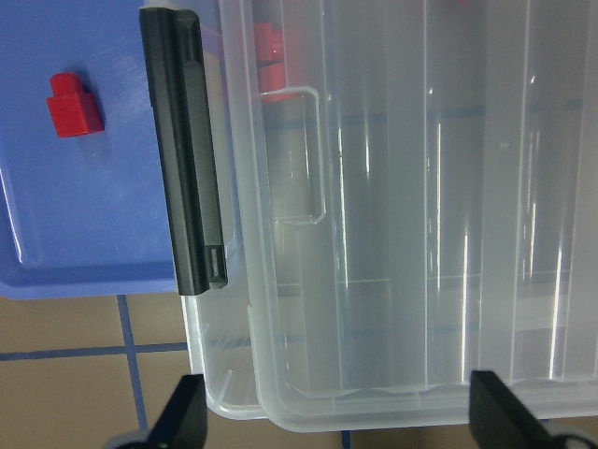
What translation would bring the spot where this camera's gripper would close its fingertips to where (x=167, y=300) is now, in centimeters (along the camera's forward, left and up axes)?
(31.1, 15.8, -2.3)

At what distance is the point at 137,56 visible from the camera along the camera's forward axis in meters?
0.41

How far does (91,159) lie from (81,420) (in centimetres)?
30.8

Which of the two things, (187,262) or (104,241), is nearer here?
(187,262)

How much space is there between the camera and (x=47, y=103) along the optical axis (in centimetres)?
39.4

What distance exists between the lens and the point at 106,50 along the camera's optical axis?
410 millimetres

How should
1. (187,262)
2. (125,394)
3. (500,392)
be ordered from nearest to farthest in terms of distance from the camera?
(500,392)
(187,262)
(125,394)

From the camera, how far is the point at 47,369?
49.1 cm

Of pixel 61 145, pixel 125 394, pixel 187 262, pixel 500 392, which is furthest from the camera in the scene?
pixel 125 394

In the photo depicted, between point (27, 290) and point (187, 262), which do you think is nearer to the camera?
point (187, 262)

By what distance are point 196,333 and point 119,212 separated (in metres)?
0.21

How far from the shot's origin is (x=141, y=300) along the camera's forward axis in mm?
470

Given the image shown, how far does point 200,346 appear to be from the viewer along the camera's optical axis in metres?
0.30

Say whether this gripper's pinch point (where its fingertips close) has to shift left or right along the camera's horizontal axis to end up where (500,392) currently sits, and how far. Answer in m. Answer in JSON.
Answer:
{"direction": "right", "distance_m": 0.046}

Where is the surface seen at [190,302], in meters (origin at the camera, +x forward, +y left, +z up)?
(0.286, 0.073, -0.050)

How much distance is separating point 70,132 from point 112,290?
16.0cm

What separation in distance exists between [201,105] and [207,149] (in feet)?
0.09

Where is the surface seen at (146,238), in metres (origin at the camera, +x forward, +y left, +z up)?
(0.451, 0.161, -0.012)

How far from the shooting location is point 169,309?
1.553 ft

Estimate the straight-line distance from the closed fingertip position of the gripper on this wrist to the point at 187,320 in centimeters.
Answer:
16.0

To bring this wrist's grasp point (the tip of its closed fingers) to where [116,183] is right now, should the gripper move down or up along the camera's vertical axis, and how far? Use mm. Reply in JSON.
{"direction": "up", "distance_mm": 100}

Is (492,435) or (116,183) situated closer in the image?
(492,435)

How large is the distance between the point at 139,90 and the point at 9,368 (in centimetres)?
34.8

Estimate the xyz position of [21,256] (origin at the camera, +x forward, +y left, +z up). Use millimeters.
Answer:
(454, 295, -32)

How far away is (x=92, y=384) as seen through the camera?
496 mm

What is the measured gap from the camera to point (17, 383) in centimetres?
49.4

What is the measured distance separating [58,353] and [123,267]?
13.5 centimetres
